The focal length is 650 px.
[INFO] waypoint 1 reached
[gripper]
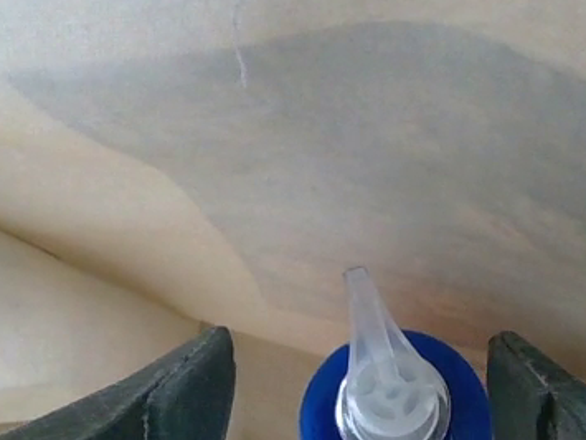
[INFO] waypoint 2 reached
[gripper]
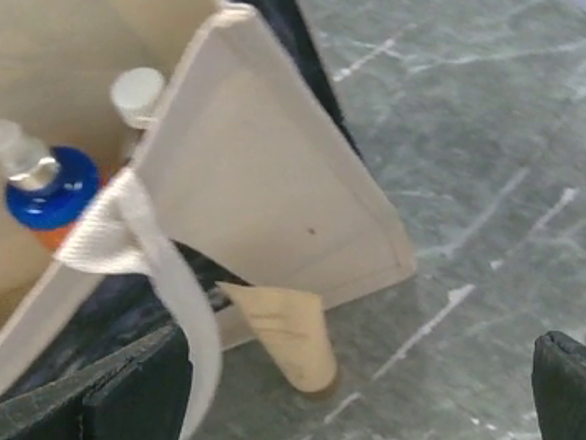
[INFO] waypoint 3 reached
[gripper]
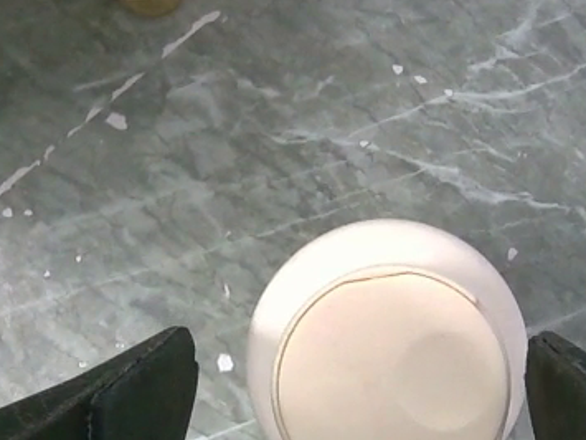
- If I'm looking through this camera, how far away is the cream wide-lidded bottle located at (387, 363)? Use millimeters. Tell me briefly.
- The camera is 120 mm from the cream wide-lidded bottle located at (387, 363).
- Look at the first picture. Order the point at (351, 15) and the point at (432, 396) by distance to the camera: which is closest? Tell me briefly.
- The point at (351, 15), I think.
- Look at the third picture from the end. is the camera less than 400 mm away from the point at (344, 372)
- Yes
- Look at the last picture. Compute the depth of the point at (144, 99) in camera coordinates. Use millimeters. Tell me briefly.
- Roughly 291 mm.
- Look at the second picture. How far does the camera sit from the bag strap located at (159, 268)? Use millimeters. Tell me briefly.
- 233 mm.
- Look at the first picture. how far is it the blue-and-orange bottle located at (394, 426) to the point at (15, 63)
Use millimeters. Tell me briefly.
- About 109 mm apart.
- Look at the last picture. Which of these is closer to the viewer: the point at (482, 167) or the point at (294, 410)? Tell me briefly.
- Should be the point at (294, 410).
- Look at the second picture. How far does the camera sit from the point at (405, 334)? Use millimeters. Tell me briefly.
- Roughly 449 mm.
